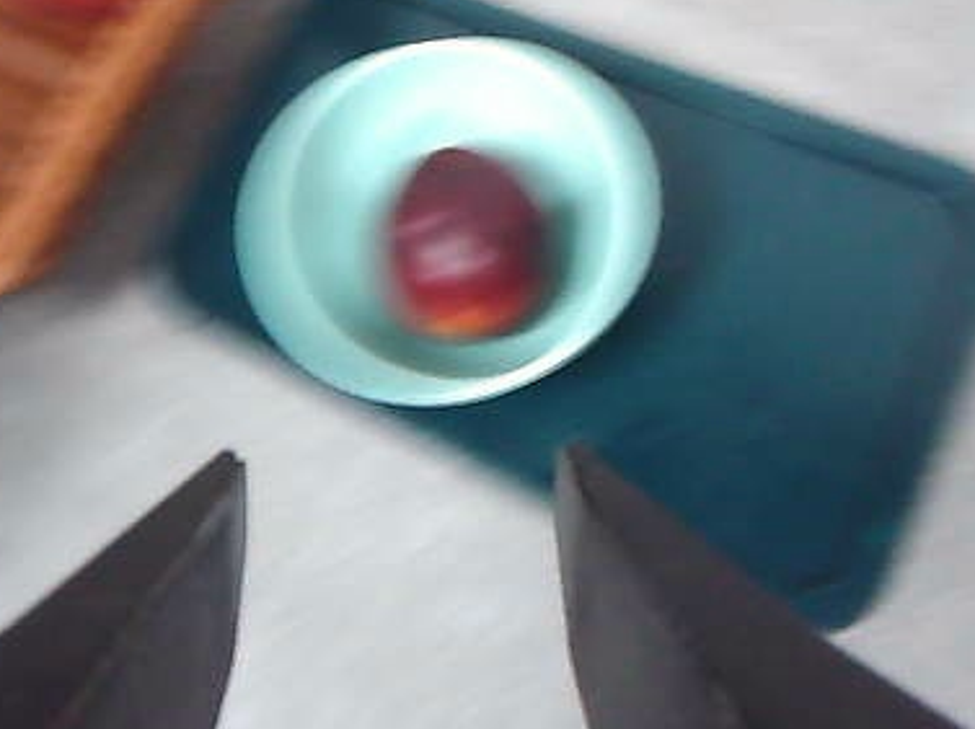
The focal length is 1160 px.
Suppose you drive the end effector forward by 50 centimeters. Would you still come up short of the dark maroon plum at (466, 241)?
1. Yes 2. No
2.
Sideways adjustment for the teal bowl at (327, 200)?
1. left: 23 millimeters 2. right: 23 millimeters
1.
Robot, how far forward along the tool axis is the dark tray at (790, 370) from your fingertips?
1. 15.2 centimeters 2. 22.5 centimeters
2.
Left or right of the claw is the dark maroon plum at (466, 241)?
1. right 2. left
1.
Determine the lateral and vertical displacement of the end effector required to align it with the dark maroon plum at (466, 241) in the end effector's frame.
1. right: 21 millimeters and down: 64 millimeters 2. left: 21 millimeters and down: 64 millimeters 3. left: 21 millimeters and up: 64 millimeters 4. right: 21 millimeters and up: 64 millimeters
1.
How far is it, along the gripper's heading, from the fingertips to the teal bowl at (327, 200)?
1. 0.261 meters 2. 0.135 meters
1.
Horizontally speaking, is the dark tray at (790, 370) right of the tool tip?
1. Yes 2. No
1.
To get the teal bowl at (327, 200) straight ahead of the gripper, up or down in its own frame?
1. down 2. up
1.
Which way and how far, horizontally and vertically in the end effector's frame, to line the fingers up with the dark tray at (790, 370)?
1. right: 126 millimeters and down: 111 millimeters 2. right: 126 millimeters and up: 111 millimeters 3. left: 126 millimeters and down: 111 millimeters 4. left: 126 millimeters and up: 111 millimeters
1.
